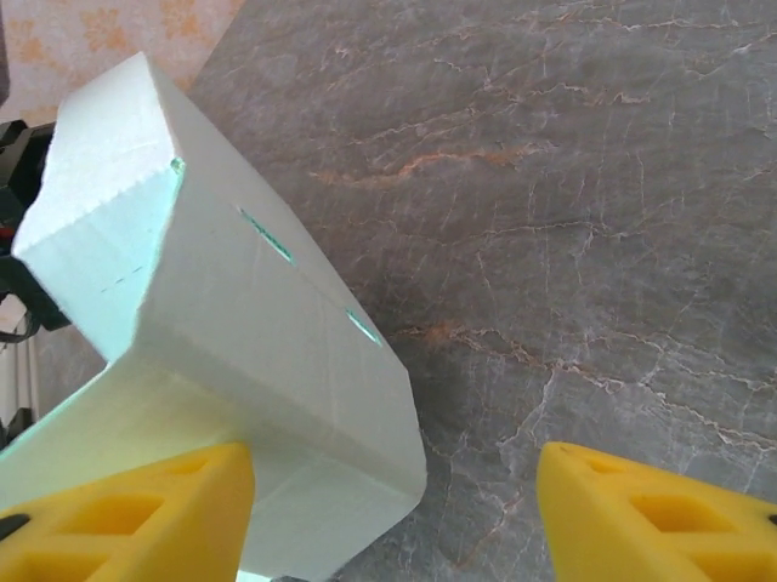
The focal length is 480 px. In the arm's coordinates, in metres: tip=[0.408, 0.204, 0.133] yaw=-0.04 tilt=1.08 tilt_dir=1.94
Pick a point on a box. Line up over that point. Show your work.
Box: at (232, 341)
Spot straight below the gripper: (577, 499)
Error right in the picture ≈ -0.016 m
Error up in the picture ≈ 0.019 m
Picture right, in the arm's axes = (cos(yaw), sin(yaw)) = (cos(-0.04), sin(-0.04)) = (0.999, -0.040)
Picture up, in the arm's axes = (-sin(yaw), cos(yaw)) = (0.040, 0.999)
Move = error right × picture right + error up × picture up = -0.016 × (0.999, -0.040) + 0.019 × (0.040, 0.999) = (-0.015, 0.020) m
Target = tip + move = (0.408, 0.204) + (-0.015, 0.020) = (0.393, 0.224) m
Length of the move = √((-0.015)² + 0.020²) = 0.025 m
Lined up already (within 0.02 m)? 0.025 ≥ 0.02, so no
